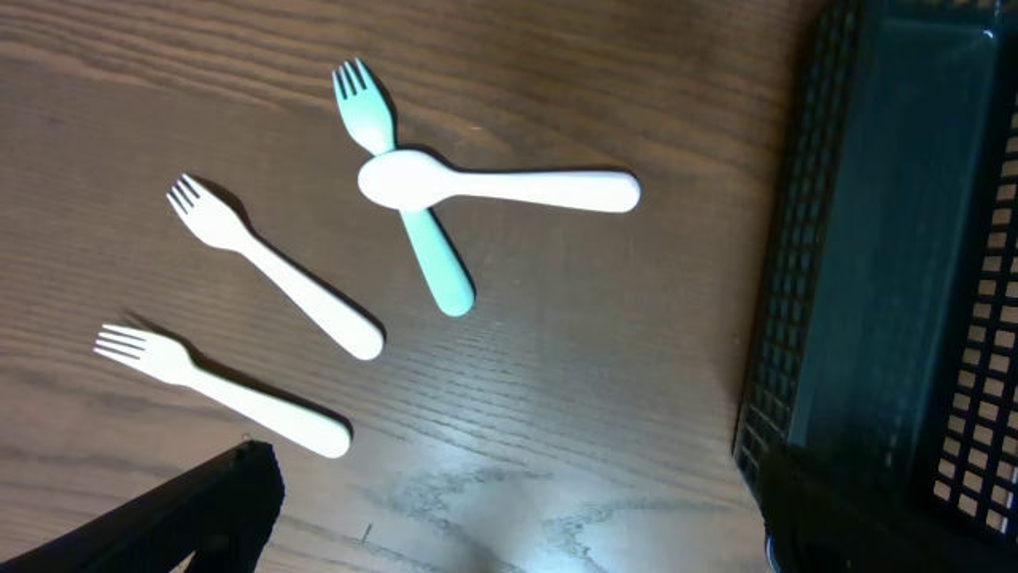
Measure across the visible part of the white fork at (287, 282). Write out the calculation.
Actual span ~ 15.9 cm
Opposite edges: (171, 188), (376, 354)
Apparent span = sqrt((376 - 171)**2 + (354 - 188)**2) = 264 px
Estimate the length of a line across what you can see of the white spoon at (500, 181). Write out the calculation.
Actual span ~ 15.9 cm
Opposite edges: (358, 179), (638, 183)
Apparent span = sqrt((638 - 358)**2 + (183 - 179)**2) = 280 px
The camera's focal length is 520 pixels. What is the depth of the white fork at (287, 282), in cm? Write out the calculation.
Depth = focal length * actual span / apparent span = 520 * 15.9 / 264 = 31.3 cm
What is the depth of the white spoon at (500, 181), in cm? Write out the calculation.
Depth = focal length * actual span / apparent span = 520 * 15.9 / 280 = 29.5 cm
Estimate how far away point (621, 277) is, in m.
0.298
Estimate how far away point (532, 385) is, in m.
0.306
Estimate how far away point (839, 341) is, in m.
0.287
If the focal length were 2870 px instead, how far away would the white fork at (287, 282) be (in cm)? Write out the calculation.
Depth = focal length * actual span / apparent span = 2870 * 15.9 / 264 = 172.9 cm
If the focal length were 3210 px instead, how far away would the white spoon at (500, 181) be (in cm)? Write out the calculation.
Depth = focal length * actual span / apparent span = 3210 * 15.9 / 280 = 182.3 cm
